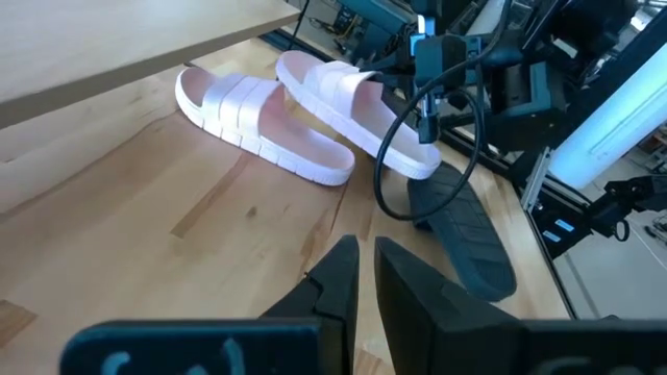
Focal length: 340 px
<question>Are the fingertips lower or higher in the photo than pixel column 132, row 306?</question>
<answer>Higher.</answer>
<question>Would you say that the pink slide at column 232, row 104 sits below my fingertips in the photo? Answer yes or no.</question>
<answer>No.</answer>
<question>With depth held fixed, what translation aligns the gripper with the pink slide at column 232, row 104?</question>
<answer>Left by 12.9 centimeters, up by 1.7 centimeters.</answer>
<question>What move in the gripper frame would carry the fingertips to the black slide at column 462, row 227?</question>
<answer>Right by 13.9 centimeters, down by 12.3 centimeters, forward by 26.8 centimeters.</answer>
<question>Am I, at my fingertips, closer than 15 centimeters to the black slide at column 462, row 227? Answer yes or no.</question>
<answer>No.</answer>
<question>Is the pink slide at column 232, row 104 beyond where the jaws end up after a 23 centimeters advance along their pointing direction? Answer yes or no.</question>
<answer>Yes.</answer>
